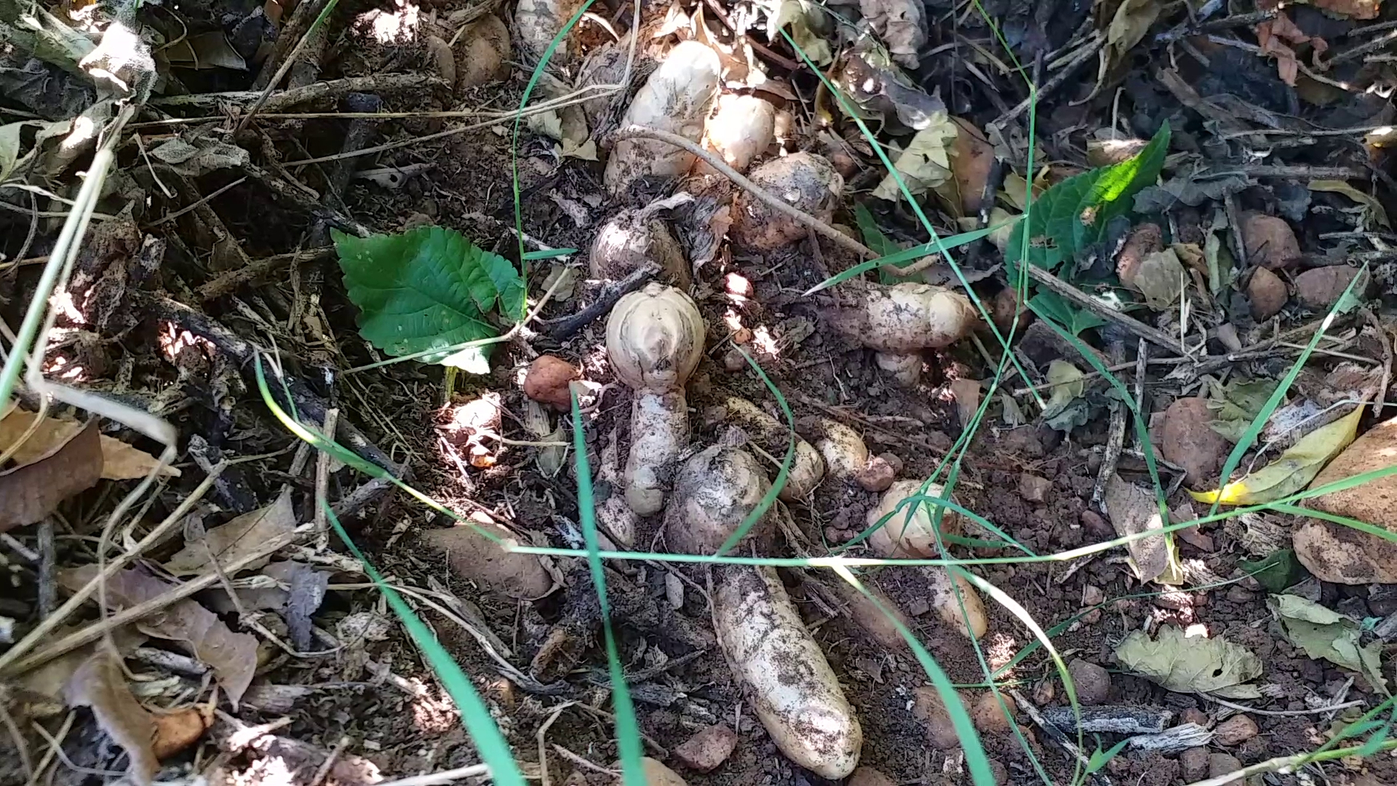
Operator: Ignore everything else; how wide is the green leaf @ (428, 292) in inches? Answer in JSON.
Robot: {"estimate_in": 1.7}
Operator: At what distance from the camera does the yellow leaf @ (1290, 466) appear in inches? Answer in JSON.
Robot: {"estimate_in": 15.4}
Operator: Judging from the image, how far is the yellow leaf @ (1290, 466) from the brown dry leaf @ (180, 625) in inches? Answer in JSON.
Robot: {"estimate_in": 13.6}
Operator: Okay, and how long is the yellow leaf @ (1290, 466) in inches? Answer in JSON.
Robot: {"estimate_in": 2.4}
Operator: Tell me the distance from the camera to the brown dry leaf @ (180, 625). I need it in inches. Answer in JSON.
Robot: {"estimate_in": 11.8}
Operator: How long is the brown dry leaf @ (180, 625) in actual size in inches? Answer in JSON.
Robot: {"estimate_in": 2.1}
